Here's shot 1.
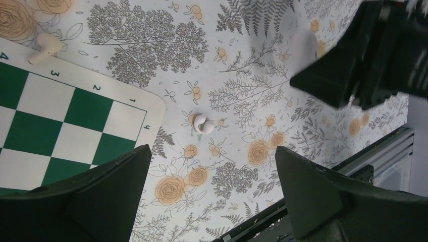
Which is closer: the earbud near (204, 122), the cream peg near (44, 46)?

the cream peg

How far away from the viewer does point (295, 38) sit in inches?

around 13.4 inches

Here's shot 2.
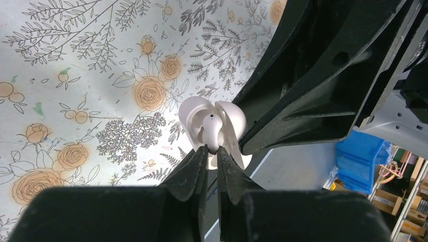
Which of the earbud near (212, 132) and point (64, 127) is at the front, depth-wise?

the earbud near (212, 132)

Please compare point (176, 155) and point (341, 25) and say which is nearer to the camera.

point (341, 25)

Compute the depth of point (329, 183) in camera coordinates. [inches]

around 30.8 inches

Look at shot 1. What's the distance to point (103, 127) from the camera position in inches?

around 9.2 inches

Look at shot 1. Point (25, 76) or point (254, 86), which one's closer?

point (25, 76)

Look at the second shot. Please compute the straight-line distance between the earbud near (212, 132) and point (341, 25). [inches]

around 4.2 inches

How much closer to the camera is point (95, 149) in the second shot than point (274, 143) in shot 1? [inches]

4.8 inches

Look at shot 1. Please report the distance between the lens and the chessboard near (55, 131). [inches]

around 8.4 inches

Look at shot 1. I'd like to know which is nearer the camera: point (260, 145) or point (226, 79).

point (226, 79)

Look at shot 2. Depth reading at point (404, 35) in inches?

around 4.5 inches

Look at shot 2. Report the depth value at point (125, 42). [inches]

around 9.0 inches

